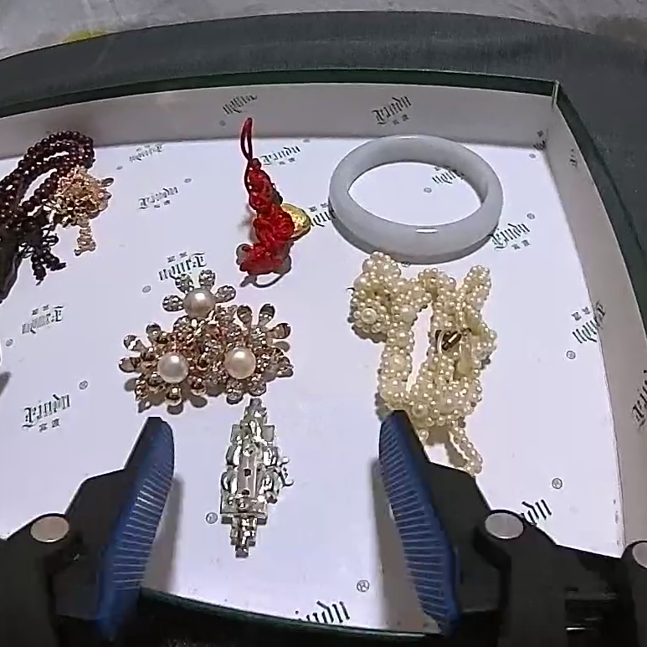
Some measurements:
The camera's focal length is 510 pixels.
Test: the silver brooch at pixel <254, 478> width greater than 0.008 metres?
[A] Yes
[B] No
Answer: [A]
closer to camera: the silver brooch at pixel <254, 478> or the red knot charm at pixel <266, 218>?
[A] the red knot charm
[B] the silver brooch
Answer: [B]
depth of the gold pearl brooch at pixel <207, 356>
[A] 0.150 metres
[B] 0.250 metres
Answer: [A]
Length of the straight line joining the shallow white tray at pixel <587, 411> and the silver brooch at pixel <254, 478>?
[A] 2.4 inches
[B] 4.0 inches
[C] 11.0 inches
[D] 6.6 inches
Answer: [B]
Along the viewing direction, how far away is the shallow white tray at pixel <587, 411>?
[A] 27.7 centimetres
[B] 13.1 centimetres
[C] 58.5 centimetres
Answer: [B]
